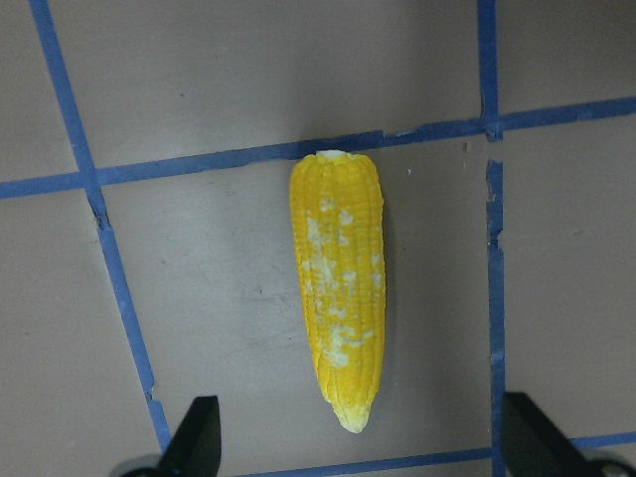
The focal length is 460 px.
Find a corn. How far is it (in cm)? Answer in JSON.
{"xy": [336, 201], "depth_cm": 22.8}
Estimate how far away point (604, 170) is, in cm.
27.2
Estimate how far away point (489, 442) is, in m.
0.34
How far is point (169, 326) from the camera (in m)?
0.31
